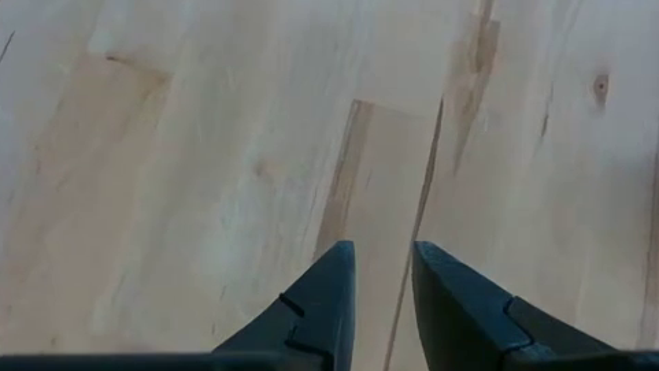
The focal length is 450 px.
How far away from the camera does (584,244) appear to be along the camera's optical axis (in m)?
0.22

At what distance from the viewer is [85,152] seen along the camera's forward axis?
210mm

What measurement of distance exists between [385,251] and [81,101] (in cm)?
15.9

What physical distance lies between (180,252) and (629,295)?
0.716 ft

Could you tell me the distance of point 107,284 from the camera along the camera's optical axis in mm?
200

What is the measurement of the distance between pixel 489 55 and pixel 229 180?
14.8cm

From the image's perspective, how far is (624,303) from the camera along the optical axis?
0.21 metres

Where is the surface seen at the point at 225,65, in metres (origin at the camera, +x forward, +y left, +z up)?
(0.222, 0.051, 0.059)

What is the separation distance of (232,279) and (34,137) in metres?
0.11

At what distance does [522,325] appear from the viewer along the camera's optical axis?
0.206 ft

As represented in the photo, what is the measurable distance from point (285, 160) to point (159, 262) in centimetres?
7.3

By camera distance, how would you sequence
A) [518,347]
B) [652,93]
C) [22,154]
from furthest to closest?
1. [652,93]
2. [22,154]
3. [518,347]

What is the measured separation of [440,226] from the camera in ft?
0.70

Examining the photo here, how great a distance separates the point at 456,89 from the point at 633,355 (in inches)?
8.15

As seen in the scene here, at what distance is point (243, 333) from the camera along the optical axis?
65 millimetres

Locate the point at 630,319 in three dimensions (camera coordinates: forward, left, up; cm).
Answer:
(21.1, -14.9, -6.6)

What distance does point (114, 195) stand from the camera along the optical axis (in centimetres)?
20.8

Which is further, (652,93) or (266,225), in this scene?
(652,93)

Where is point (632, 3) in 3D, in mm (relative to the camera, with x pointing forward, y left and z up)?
(243, -171, 103)

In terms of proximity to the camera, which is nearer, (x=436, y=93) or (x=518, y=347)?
(x=518, y=347)

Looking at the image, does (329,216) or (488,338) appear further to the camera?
(329,216)

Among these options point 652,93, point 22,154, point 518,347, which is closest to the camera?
point 518,347

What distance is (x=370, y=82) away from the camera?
8.86 inches
